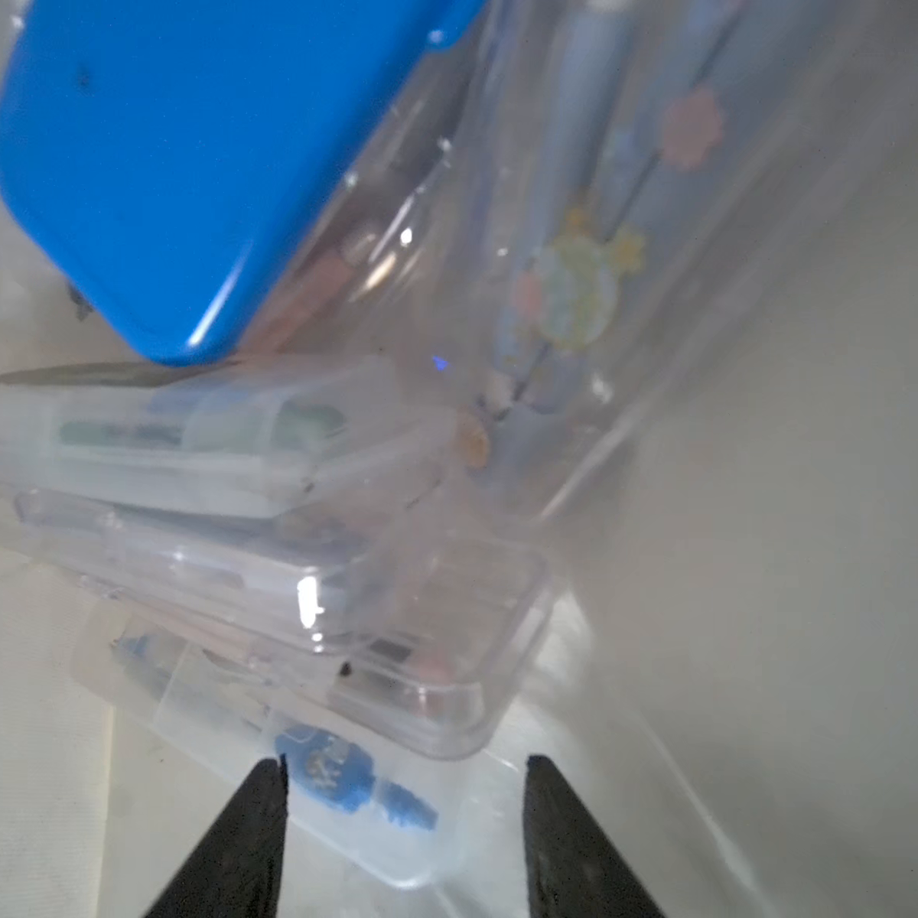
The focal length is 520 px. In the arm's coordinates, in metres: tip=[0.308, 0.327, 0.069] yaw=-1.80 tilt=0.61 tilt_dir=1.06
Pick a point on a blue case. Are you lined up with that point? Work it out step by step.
Blue case: at (182, 119)
Going straight down, the gripper lands at: (513, 632)
Offset right in the picture ≈ -0.031 m
Offset up in the picture ≈ 0.099 m
Picture right, in the arm's axes = (cos(yaw), sin(yaw)) = (cos(-1.80), sin(-1.80)) = (-0.227, -0.974)
Picture up, in the arm's axes = (-sin(yaw), cos(yaw)) = (0.974, -0.227)
Move = offset right × picture right + offset up × picture up = -0.031 × (-0.227, -0.974) + 0.099 × (0.974, -0.227) = (0.103, 0.008) m
Goal = tip + move = (0.308, 0.327) + (0.103, 0.008) = (0.411, 0.335) m
Distance to move = √(0.103² + 0.008²) = 0.103 m
Lined up (within 0.02 m)? 0.103 ≥ 0.02, so no
